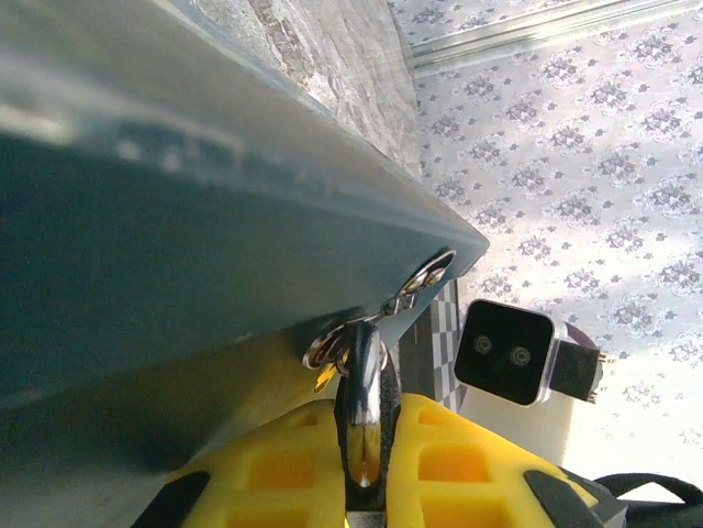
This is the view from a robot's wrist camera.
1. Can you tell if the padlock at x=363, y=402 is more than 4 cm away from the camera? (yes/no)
Yes
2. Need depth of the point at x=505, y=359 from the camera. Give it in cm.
19.6 cm
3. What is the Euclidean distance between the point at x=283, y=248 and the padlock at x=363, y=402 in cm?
2.8 cm
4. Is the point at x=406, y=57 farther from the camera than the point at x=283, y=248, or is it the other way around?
The point at x=406, y=57
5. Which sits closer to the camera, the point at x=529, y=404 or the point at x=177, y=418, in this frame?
The point at x=177, y=418
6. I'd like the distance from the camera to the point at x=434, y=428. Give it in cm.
7.7 cm
